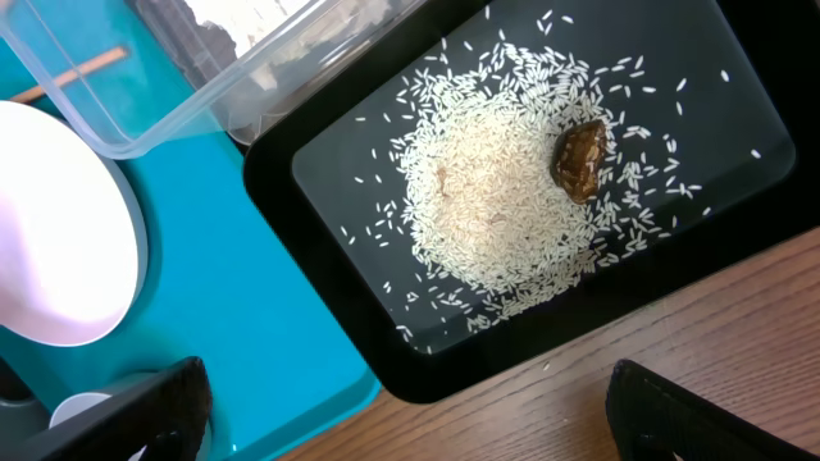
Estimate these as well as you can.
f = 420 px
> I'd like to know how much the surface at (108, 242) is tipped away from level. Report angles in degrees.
~2°
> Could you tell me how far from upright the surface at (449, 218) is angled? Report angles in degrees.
~87°
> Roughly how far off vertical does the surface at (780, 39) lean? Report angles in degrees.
~41°
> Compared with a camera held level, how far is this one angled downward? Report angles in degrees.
~71°
